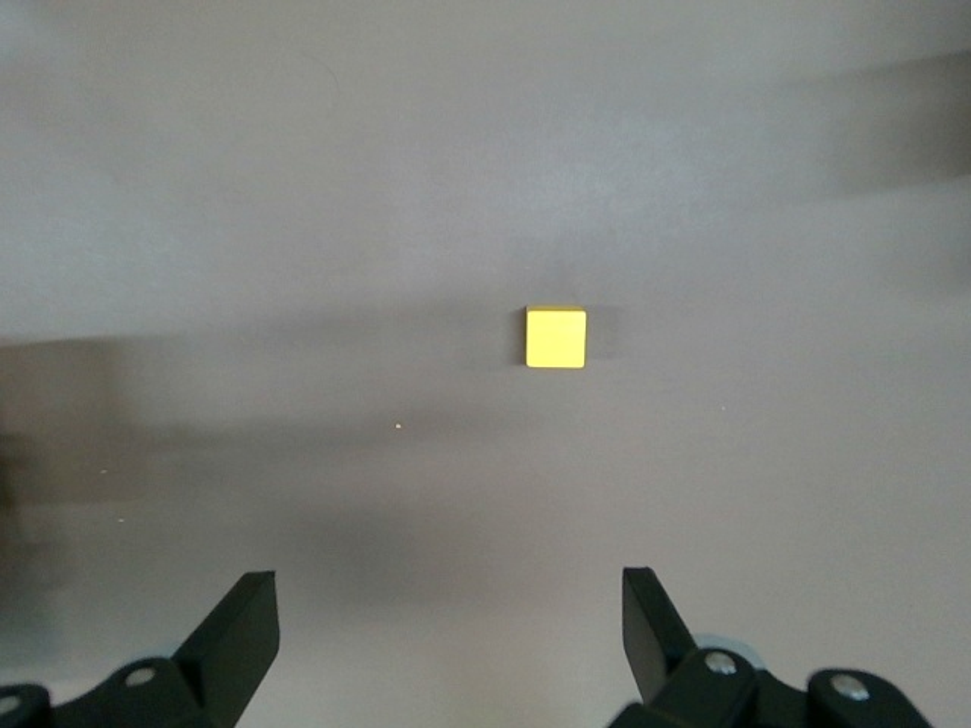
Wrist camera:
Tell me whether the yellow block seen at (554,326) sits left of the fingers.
no
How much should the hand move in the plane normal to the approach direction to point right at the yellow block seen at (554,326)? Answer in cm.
7.1 right and 5.3 up
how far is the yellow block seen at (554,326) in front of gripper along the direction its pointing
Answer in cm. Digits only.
35.8
